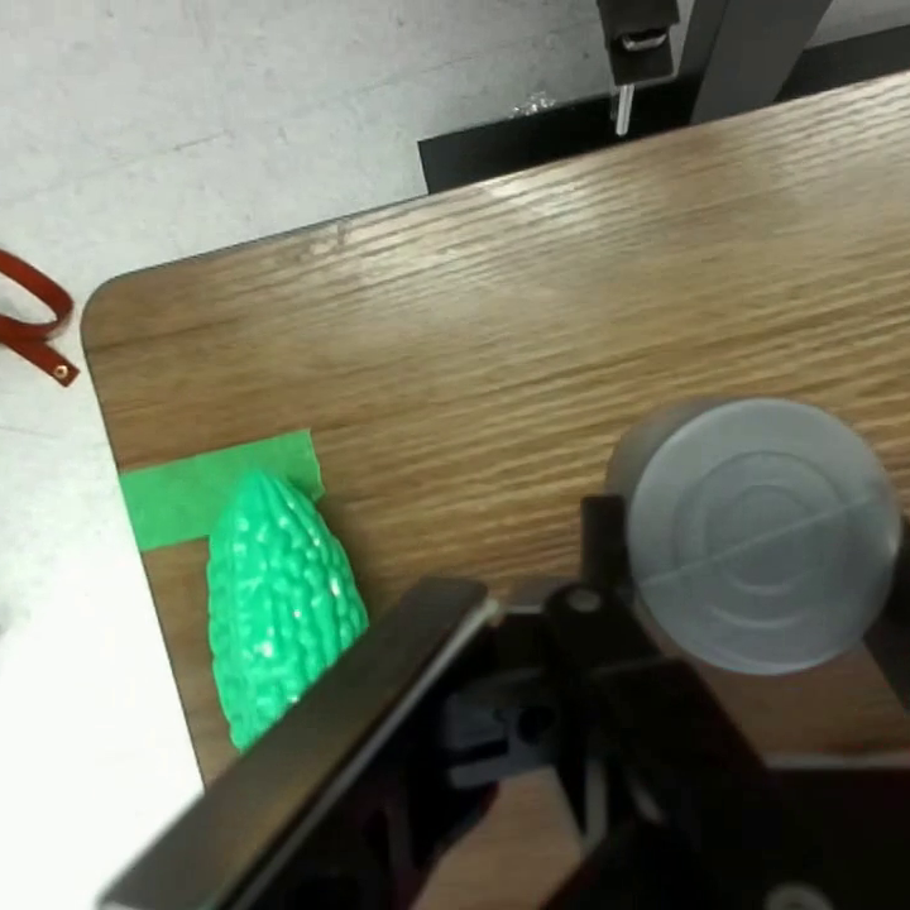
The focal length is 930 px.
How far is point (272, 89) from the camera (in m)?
0.958
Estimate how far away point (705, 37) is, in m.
0.655
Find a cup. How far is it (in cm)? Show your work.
Position in the image: (765, 531)
Opposite edges: (729, 400), (796, 671)
Size in the image = √((796 - 729)² + (671 - 400)²) = 279 px
True size ≈ 4.4 cm
Distance = focal length · true size / size in the image = 930 · 4.4 / 279 = 14.7 cm
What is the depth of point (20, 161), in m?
0.970
